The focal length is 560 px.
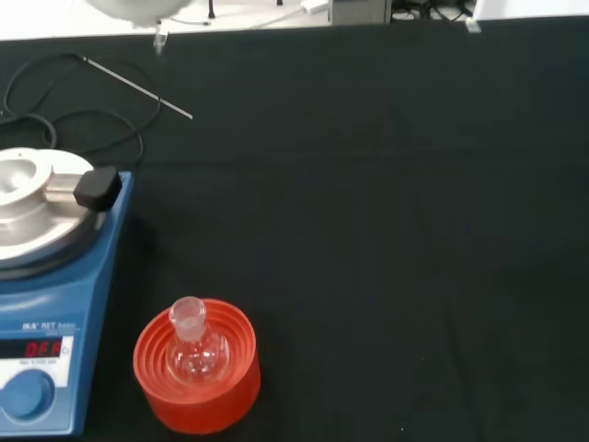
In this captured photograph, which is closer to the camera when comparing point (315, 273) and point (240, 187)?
point (315, 273)

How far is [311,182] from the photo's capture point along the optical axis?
63.8 cm

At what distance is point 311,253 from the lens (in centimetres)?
56.3

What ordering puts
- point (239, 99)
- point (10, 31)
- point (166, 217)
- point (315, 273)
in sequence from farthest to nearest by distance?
point (10, 31), point (239, 99), point (166, 217), point (315, 273)

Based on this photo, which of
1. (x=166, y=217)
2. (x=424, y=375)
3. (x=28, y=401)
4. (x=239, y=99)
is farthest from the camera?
(x=239, y=99)

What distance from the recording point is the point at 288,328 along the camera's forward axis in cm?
50.2

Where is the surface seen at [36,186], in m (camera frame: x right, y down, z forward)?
(-0.219, -0.030, 0.476)

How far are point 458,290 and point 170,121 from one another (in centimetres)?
42.2

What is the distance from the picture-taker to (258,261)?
558 mm

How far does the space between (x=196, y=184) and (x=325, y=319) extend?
23.3 centimetres

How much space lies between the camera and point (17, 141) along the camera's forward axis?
0.709 meters

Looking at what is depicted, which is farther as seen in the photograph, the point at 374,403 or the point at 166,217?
the point at 166,217

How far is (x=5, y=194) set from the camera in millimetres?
470

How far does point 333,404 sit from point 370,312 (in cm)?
9.5

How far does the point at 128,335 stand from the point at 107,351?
0.85 inches

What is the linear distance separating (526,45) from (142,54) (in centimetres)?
57.1

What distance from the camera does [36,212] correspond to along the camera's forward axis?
0.479 meters

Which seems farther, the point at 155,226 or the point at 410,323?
the point at 155,226

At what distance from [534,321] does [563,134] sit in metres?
0.291

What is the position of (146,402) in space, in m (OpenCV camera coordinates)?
(-0.121, 0.146, 0.456)

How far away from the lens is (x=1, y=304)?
1.513 ft

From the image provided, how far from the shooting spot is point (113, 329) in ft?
1.663

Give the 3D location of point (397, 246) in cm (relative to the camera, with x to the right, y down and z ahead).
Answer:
(10.1, 2.5, 56.6)
